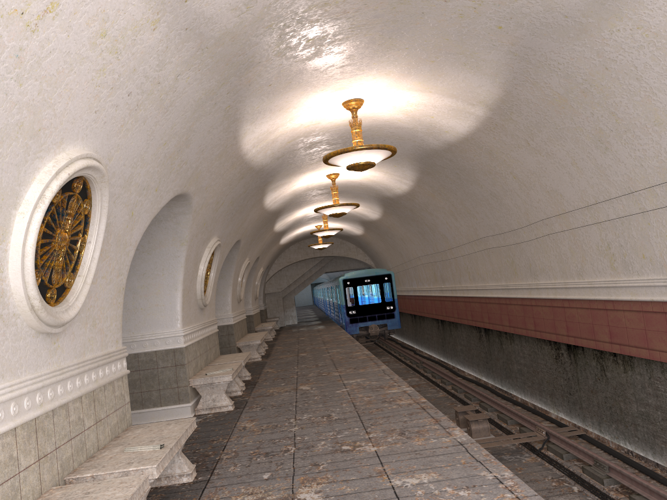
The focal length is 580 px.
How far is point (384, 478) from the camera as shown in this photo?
15.0 feet

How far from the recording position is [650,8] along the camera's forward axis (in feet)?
14.4

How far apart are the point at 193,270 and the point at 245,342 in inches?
226

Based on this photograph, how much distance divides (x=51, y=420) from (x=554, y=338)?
7.52m

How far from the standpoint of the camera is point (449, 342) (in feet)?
53.1

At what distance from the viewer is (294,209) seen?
1614 cm

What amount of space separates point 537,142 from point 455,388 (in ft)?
22.6

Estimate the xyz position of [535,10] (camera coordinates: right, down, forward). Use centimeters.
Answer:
(176, -209, 503)

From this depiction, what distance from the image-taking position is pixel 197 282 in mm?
9249

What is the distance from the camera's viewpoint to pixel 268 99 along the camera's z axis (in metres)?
6.55

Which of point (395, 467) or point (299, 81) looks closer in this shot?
point (395, 467)

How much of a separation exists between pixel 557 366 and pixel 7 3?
8.96 meters

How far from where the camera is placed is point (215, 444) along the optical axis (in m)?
6.32

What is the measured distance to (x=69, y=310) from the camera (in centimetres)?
399

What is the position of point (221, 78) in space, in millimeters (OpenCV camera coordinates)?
(-1010, -1543, 5194)

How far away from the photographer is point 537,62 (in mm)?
5796

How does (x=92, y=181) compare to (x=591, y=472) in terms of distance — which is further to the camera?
(x=591, y=472)

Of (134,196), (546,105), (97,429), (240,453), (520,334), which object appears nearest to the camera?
(97,429)

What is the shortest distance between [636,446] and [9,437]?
23.3 feet

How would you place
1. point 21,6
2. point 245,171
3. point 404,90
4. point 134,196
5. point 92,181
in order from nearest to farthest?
point 21,6 → point 92,181 → point 134,196 → point 404,90 → point 245,171

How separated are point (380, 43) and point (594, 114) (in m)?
2.33

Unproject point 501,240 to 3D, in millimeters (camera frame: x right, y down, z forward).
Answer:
(3058, -172, 10492)

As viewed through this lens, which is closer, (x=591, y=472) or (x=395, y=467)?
(x=395, y=467)
